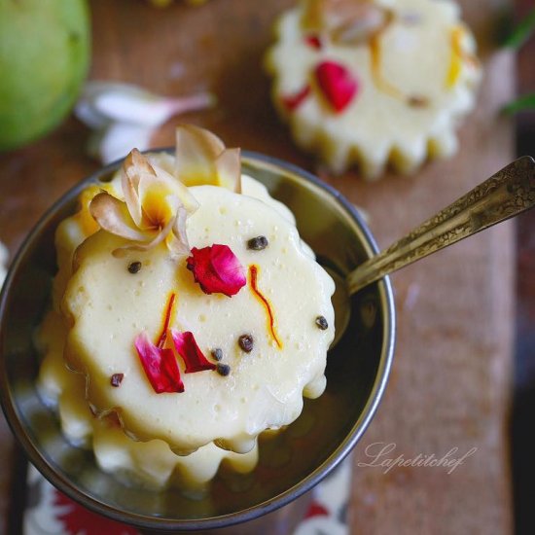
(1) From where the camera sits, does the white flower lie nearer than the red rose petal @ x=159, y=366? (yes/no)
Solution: no
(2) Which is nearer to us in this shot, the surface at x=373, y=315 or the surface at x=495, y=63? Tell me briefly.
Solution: That would be the surface at x=373, y=315.
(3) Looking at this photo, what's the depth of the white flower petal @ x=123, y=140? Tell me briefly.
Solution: Its depth is about 0.371 m.
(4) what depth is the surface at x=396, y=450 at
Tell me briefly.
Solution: Roughly 0.359 m from the viewpoint.
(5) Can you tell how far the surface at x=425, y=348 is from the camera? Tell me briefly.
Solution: 0.369 m from the camera.
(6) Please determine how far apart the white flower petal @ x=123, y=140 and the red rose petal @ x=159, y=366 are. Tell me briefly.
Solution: I get 0.132 m.
